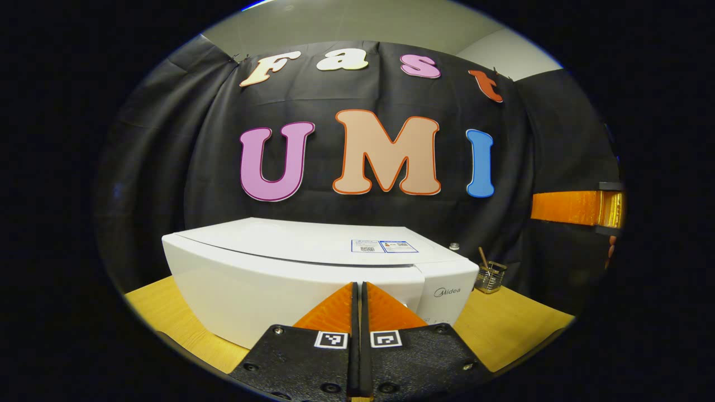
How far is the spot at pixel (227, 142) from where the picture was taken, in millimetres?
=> 540 millimetres
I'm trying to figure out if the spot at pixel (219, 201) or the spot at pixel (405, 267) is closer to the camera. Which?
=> The spot at pixel (405, 267)
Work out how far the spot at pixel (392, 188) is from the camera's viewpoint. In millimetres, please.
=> 509 millimetres
